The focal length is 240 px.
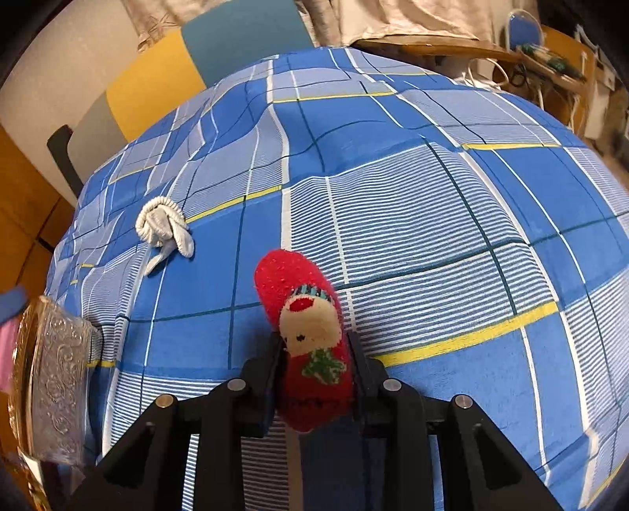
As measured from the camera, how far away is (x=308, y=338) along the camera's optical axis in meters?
0.089

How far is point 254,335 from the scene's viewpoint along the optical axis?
147 mm

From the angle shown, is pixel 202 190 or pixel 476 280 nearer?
pixel 476 280

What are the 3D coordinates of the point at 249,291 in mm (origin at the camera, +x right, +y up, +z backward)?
(-44, -12, -164)

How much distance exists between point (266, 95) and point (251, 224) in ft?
0.754

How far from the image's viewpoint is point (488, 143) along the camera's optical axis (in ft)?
0.538

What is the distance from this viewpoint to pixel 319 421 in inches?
3.24

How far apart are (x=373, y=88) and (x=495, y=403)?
1.235 feet

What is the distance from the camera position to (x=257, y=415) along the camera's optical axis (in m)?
0.067

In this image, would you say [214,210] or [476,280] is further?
[214,210]

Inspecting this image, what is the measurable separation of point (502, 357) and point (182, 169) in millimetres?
424

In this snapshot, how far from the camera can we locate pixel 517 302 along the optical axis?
101 millimetres

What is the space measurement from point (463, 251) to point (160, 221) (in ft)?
0.815

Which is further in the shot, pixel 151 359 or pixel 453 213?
pixel 151 359

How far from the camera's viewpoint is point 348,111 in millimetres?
224

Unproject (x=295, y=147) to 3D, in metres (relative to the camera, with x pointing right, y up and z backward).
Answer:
(-0.019, 0.137, -0.233)

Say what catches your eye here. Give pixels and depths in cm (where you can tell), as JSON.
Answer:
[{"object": "red sock", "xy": [302, 315], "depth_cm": 9.6}, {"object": "rolled white sock", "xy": [162, 227], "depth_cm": 19.4}, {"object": "blue checked tablecloth", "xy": [433, 219], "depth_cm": 14.3}, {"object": "tissue box", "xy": [51, 384]}]

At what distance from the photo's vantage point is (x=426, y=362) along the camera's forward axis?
10.7 centimetres
